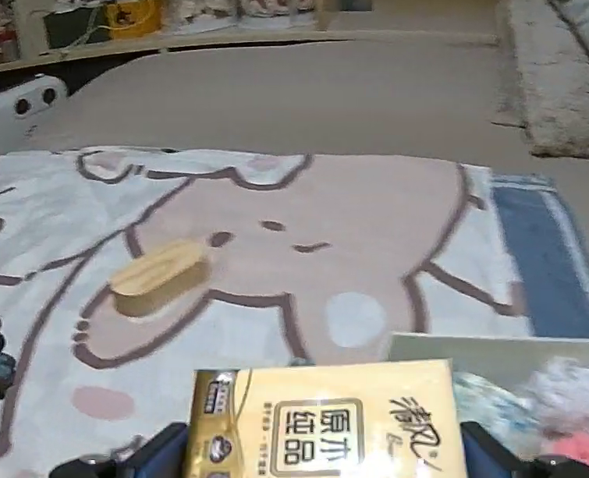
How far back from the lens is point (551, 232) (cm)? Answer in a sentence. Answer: Looking through the camera, point (551, 232) is about 50.8 cm away.
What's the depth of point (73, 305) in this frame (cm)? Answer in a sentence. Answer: From where the picture was taken, point (73, 305) is about 47.3 cm away.
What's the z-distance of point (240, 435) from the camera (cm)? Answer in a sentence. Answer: Point (240, 435) appears at a camera distance of 12.5 cm.
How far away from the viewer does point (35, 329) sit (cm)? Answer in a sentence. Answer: The z-distance from the camera to point (35, 329) is 44.8 cm.
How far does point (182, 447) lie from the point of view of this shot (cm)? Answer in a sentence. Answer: The camera is separated from point (182, 447) by 12.4 cm.
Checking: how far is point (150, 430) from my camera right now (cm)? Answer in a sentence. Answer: Point (150, 430) has a depth from the camera of 36.0 cm.
